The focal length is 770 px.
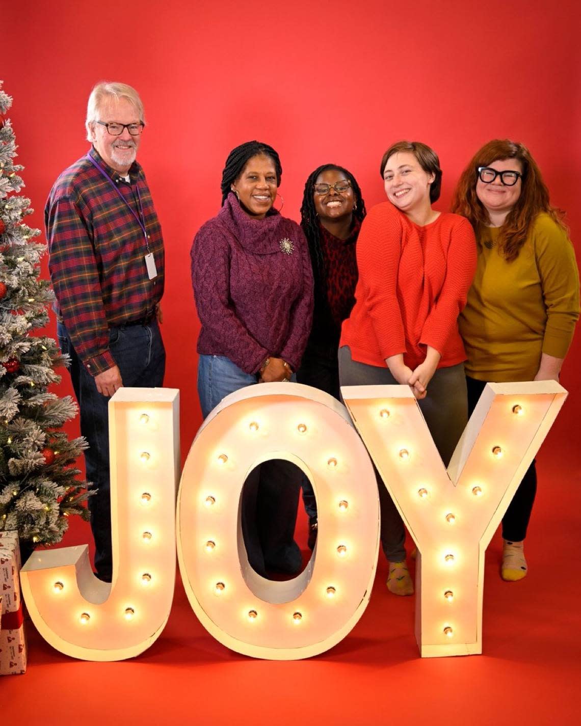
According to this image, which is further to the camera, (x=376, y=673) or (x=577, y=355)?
(x=577, y=355)

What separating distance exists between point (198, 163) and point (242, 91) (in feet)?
1.33

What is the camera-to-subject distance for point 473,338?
9.61 feet

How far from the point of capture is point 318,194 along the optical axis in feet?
10.2

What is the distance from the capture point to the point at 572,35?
370cm

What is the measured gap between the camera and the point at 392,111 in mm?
3766

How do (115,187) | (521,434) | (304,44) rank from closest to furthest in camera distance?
(521,434) → (115,187) → (304,44)

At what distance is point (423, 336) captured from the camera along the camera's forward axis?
8.67 feet

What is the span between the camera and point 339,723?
216 cm

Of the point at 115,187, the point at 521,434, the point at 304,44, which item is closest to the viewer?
the point at 521,434

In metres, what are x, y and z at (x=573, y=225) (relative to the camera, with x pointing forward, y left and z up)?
(3.96, -1.45, 0.71)

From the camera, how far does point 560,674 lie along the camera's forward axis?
2.37 m

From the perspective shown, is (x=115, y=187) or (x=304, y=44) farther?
(x=304, y=44)

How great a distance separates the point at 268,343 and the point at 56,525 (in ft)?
3.18

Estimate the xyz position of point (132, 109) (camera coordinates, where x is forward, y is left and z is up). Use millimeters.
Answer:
(2854, 587, 939)

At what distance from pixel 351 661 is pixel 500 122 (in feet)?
8.68

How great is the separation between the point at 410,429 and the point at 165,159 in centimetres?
214

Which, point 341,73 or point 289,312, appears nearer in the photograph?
point 289,312

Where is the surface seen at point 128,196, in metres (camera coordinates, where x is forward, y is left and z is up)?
(2.89, 0.61, 0.63)

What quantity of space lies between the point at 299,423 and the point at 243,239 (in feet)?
2.61

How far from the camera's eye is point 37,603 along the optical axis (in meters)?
2.40

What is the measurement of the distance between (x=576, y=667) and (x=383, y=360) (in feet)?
3.83

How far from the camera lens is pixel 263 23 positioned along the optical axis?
3682 mm
